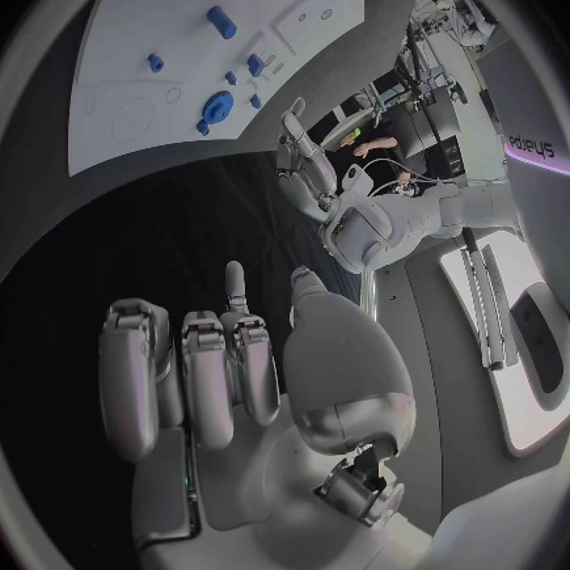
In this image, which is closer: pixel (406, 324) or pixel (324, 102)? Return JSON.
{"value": "pixel (324, 102)"}
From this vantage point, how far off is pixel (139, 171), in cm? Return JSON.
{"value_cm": 23.1}
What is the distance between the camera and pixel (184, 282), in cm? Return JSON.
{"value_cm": 49.2}
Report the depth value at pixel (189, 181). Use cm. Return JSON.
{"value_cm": 59.6}
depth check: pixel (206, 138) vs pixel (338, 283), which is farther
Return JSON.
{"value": "pixel (338, 283)"}
